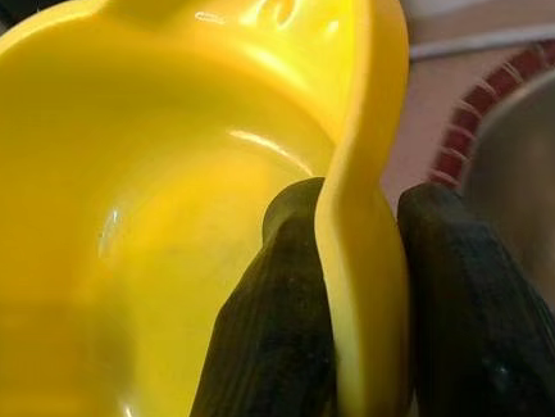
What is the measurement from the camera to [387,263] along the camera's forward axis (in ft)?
0.215

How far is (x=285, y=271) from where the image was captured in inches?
2.54

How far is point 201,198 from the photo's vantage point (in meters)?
0.136

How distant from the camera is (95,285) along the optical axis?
14.8 cm

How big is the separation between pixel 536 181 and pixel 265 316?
0.315m

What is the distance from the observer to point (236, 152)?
0.131 m

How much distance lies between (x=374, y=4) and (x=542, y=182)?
1.004 ft

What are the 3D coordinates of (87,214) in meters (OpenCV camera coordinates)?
(-0.052, 0.001, 0.145)

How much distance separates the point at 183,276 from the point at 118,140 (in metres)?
0.039

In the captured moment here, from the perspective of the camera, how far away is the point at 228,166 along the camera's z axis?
0.132 meters

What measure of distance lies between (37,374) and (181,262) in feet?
0.154

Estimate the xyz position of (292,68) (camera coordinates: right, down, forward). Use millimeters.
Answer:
(3, -29, 105)

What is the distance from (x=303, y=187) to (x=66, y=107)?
73mm

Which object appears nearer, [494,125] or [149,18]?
[149,18]

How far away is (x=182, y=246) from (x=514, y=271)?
92 mm

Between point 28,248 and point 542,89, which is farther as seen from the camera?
point 542,89

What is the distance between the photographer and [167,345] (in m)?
0.140

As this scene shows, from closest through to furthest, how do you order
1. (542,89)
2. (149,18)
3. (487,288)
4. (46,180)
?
(487,288) < (149,18) < (46,180) < (542,89)

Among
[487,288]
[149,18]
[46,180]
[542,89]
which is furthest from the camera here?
[542,89]

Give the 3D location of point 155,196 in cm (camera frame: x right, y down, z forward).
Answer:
(-3.3, -0.3, 14.2)

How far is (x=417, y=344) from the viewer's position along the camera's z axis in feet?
0.228

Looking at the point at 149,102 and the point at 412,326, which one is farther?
the point at 149,102

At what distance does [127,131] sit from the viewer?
13.4 cm
